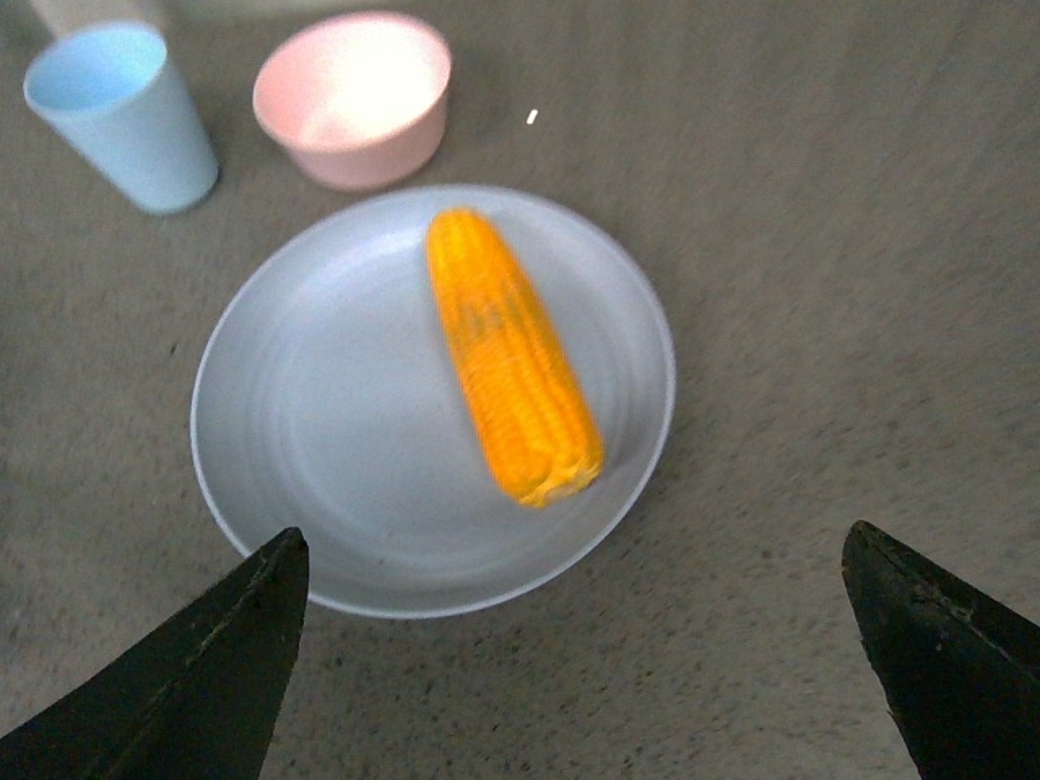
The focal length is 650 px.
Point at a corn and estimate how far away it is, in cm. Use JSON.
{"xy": [528, 410], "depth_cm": 26.1}
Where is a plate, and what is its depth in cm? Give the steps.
Pixel: (333, 431)
Opposite edges: (192, 401), (673, 401)
Apparent size = 673 - 192 = 481 px
Real size ≈ 22.1 cm
Distance from the camera = focal length * real size / apparent size = 650 * 22.1 / 481 = 29.9 cm
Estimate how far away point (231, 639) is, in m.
0.076
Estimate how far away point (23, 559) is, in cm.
30.2
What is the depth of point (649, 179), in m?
0.388
